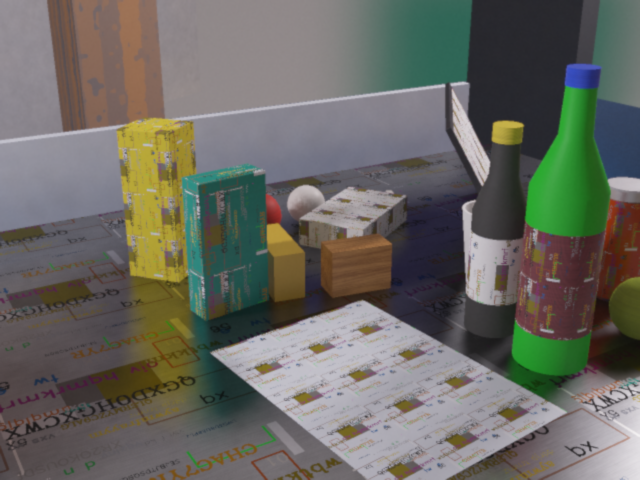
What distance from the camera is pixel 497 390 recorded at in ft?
2.528

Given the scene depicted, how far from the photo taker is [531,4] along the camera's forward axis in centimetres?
282.9

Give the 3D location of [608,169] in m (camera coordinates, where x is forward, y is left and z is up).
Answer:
(4.422, -1.610, 0.393)

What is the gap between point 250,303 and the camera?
0.939 m

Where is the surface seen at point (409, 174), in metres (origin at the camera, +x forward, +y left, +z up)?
(1.437, -0.162, 0.119)

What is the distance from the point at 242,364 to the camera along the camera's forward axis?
817 millimetres

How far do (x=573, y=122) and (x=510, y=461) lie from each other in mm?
309

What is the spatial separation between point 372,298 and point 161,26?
17.620ft

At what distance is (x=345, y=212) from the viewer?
1.130 m

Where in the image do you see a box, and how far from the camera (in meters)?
(353, 216), 1.114 meters

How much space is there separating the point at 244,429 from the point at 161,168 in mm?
371

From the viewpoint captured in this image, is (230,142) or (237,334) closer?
(237,334)

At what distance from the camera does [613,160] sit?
4590 millimetres

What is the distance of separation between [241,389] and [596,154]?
404 mm

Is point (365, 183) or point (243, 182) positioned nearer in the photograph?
point (243, 182)

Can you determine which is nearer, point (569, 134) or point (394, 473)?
point (394, 473)

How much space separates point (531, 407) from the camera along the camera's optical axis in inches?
29.27

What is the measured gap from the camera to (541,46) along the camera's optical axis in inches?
111.30
